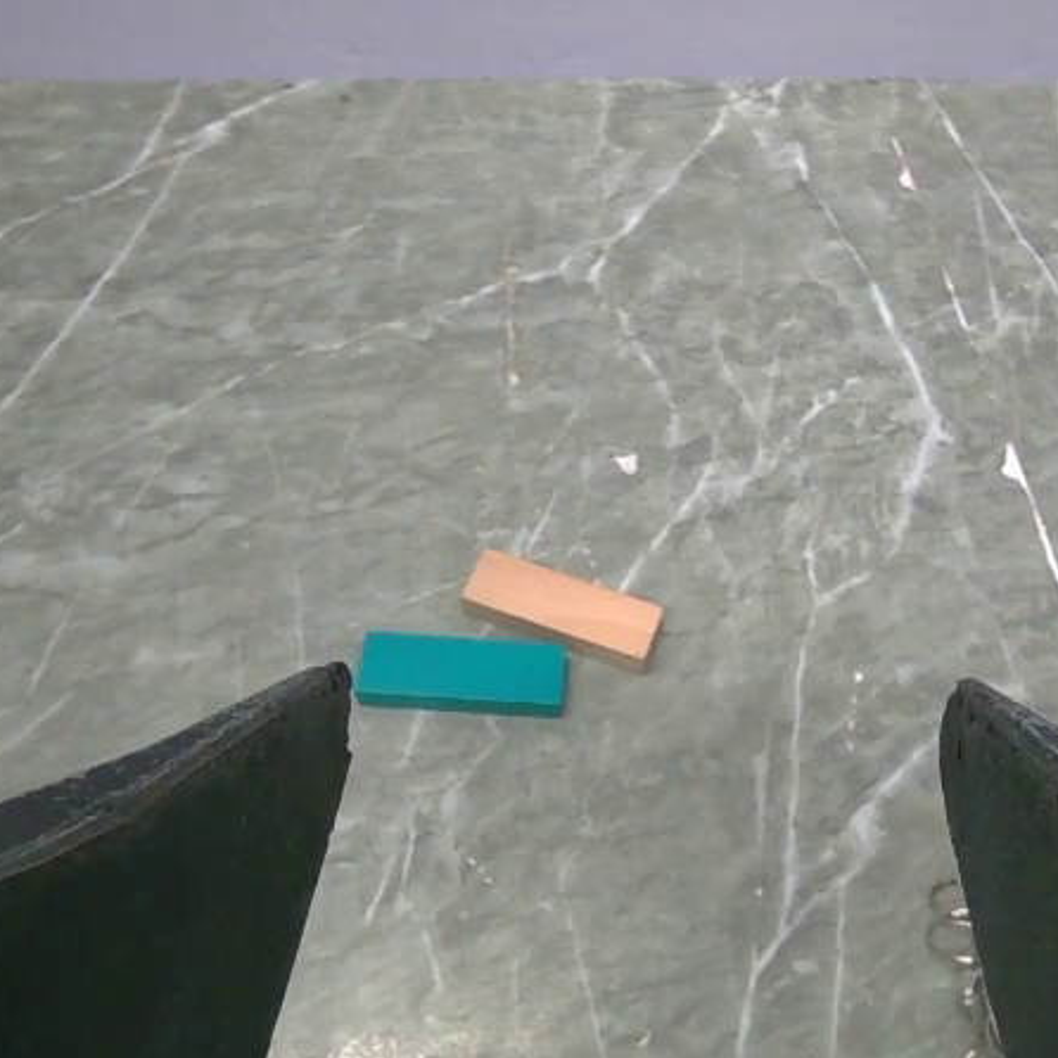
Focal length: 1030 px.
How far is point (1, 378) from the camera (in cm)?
43.9
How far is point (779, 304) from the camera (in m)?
0.508
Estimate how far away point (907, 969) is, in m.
0.355
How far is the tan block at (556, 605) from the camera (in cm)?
39.7
